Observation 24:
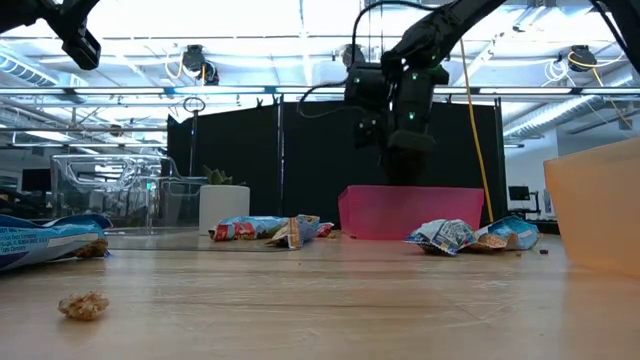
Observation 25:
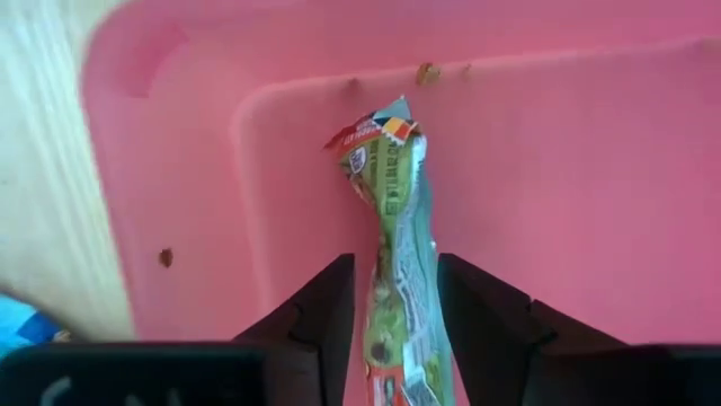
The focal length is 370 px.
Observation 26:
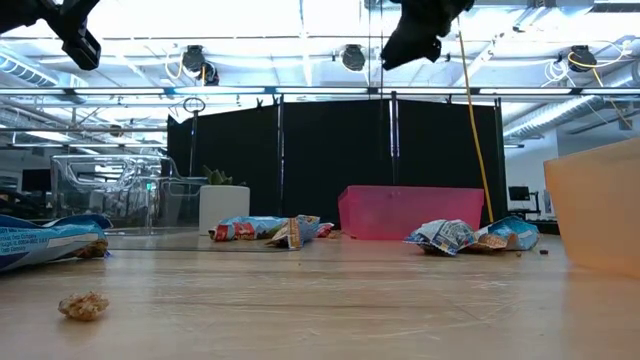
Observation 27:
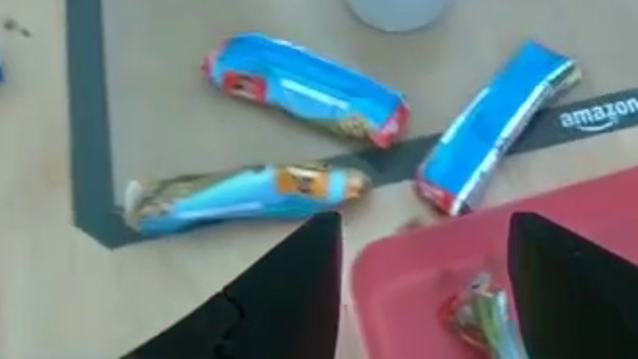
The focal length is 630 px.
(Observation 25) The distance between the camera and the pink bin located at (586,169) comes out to 144 millimetres.
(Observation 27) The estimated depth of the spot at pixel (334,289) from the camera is 92 millimetres.
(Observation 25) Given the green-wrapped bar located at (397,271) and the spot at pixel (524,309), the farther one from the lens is the green-wrapped bar located at (397,271).
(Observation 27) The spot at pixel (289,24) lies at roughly 422 millimetres from the camera.
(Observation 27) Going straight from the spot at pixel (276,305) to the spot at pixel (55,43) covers 415 millimetres.
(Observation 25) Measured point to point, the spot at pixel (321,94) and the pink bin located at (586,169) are 108 millimetres apart.
